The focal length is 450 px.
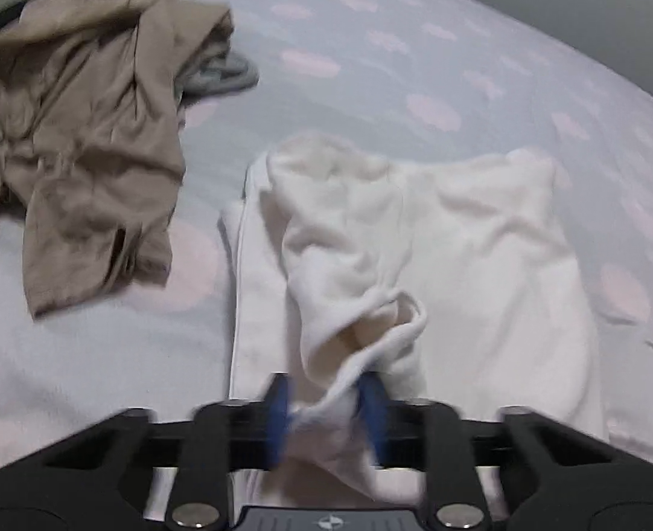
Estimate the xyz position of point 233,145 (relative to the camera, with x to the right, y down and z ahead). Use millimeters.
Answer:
(-78, -101, 365)

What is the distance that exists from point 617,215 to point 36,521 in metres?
0.619

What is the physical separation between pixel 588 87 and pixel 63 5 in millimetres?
1067

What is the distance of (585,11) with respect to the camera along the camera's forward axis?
1485 millimetres

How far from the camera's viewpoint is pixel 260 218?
24.7 centimetres

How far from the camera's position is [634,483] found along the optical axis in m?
0.057

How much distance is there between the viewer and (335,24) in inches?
24.54

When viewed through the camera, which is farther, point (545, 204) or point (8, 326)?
point (545, 204)

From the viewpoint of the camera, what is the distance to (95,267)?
246 millimetres

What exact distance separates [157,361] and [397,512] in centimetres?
19.7

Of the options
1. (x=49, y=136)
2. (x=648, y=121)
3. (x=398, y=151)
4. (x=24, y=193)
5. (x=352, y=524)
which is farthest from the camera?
(x=648, y=121)

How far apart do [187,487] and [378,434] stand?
0.048 m

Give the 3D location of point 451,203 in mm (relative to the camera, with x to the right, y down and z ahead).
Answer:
(81, -40, 285)

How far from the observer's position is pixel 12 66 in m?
0.288

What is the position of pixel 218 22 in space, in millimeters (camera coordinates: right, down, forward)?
(-103, -232, 377)

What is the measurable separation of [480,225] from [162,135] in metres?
0.227

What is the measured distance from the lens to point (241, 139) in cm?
37.2

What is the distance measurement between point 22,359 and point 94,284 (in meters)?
0.063

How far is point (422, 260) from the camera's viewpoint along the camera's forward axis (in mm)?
254

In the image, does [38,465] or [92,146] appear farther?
[92,146]

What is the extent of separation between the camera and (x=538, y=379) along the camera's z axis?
0.714 feet

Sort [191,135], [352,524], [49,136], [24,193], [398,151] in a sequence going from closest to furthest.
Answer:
[352,524]
[24,193]
[49,136]
[191,135]
[398,151]

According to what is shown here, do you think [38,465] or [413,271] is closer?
[38,465]
